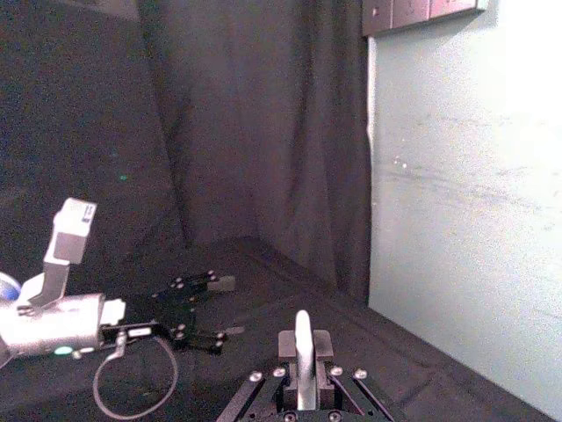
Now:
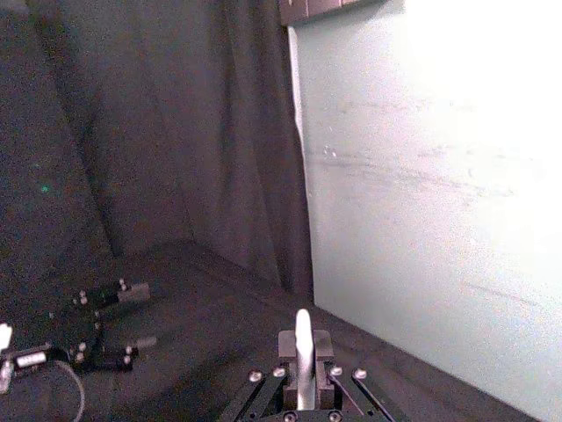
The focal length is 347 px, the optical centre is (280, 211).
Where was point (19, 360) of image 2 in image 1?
[130, 331]
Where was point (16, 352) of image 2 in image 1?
[128, 324]
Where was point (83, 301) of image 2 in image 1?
[180, 286]
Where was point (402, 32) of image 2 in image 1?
[492, 47]
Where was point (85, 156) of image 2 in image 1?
[171, 151]
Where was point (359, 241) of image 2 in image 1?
[422, 254]
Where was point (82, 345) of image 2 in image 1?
[182, 325]
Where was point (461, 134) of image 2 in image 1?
[549, 154]
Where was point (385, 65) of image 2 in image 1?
[469, 80]
